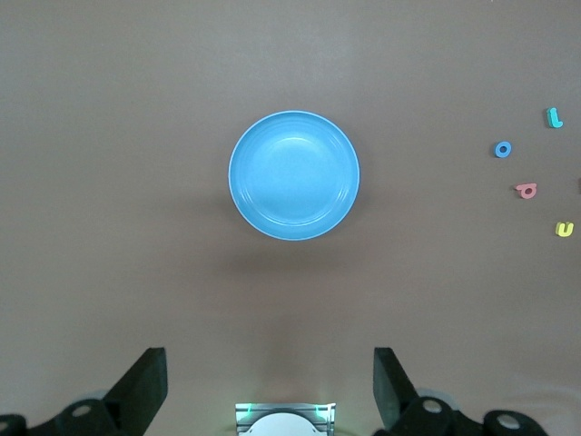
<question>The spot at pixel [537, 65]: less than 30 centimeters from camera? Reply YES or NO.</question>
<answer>NO</answer>
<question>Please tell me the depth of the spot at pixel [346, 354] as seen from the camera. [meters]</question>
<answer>0.648 meters</answer>
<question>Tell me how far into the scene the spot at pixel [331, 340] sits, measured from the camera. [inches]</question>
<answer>25.1 inches</answer>
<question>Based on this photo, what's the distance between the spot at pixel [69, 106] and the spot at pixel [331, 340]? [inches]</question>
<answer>22.4 inches</answer>
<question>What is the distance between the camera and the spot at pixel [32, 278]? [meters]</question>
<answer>0.591 meters</answer>
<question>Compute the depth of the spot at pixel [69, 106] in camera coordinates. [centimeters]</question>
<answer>51.7 centimeters</answer>
